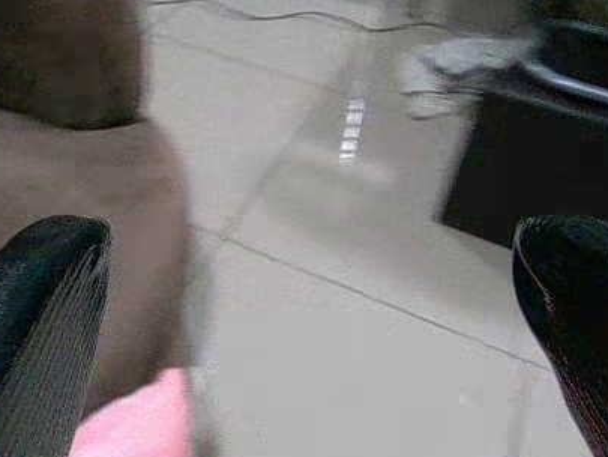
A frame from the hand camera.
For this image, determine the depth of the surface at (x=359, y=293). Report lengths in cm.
Roughly 101.4 centimeters.
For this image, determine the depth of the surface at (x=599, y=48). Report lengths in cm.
Roughly 95.9 centimeters.
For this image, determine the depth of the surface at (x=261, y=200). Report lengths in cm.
Roughly 114.4 centimeters.
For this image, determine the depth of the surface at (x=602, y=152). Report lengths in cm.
Roughly 90.7 centimeters.
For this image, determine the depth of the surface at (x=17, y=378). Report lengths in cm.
Roughly 6.4 centimeters.
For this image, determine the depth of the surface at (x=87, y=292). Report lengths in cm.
Roughly 8.9 centimeters.
